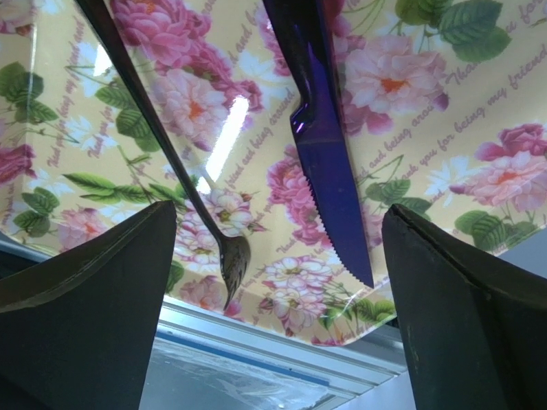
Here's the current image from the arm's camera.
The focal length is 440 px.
If someone said the slim fork at x=146, y=106 is to the right of the serrated knife at x=308, y=90 in this photo, would they be wrong? Answer: yes
Coming at the serrated knife at x=308, y=90 from the side opposite the slim fork at x=146, y=106: is that the left or right in the camera image? Answer: right
